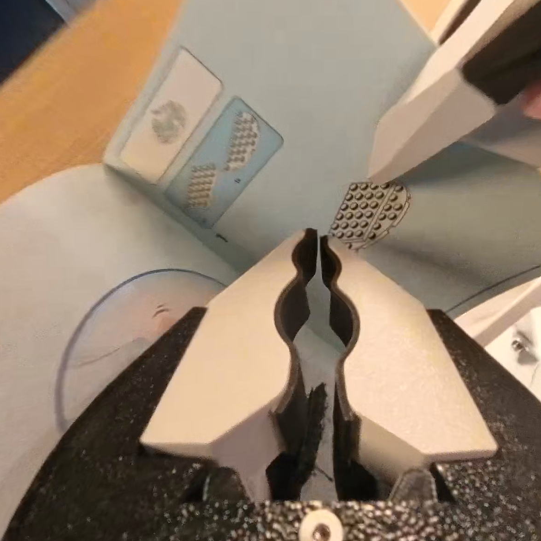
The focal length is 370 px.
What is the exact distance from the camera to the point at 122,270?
0.14 meters

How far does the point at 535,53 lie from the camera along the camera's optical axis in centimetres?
6.7

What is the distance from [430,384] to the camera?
2.82 inches

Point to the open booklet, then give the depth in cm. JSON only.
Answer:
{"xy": [295, 34], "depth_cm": 11.7}

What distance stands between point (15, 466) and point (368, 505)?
3.84 inches

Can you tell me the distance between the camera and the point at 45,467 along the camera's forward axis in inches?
2.59

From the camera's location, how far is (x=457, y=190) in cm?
12.6

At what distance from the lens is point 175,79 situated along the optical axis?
0.470 feet

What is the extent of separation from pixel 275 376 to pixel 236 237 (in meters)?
0.10

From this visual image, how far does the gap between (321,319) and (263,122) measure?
0.319ft

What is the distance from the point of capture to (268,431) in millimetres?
69

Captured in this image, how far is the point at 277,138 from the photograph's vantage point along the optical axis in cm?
14.2

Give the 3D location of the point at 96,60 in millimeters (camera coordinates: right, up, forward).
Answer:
(-71, 88, 169)

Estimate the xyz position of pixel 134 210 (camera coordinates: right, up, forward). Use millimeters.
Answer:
(-54, 24, 160)
